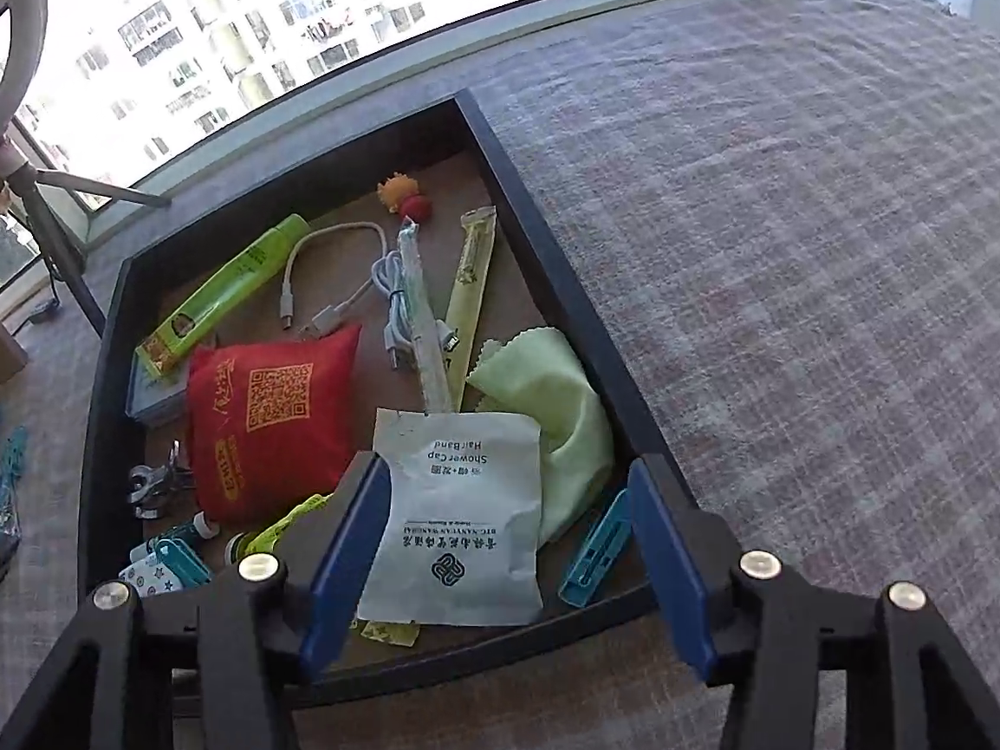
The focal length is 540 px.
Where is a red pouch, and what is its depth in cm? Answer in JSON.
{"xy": [273, 423], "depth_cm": 23.6}
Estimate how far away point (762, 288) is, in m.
0.27
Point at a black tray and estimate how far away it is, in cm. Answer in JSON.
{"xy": [559, 258], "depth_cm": 25.2}
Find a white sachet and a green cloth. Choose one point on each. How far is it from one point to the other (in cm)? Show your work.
White sachet: at (459, 518), depth ≈ 21.1 cm
Green cloth: at (550, 406), depth ≈ 22.4 cm
Gap across the image ≈ 6.0 cm
Depth gap = 22.4 - 21.1 = 1.3 cm
Distance = sqrt(gap across the image^2 + depth gap^2) = sqrt(6.0^2 + 1.3^2) = 6.1 cm
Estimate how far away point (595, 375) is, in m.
0.21
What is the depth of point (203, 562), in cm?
24.4
